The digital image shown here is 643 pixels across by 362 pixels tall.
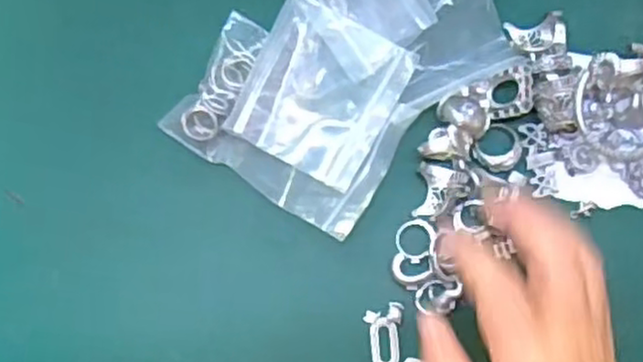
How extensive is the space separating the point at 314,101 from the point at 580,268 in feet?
0.507

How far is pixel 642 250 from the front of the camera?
36.9 centimetres

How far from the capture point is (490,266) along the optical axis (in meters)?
0.298

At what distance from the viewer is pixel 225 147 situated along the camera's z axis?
14.94 inches

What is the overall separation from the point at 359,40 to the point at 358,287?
128 millimetres

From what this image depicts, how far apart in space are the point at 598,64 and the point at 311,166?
0.156 metres

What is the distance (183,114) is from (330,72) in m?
0.081

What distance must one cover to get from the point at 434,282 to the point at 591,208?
9.2 centimetres

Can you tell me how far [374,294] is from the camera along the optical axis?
37.2 centimetres

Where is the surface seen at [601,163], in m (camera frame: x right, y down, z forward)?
(0.148, -0.009, 0.375)

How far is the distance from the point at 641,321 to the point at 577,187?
77mm

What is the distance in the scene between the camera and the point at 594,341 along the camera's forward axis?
29.4 cm

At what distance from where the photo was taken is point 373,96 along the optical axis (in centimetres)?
36.4

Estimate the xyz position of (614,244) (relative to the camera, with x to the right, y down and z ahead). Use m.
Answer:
(0.155, 0.034, 0.371)

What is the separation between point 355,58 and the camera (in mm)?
371

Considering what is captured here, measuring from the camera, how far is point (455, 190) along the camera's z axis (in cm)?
36.3

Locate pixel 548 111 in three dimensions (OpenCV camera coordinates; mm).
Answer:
(117, -35, 368)

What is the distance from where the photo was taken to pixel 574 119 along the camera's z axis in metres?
0.364
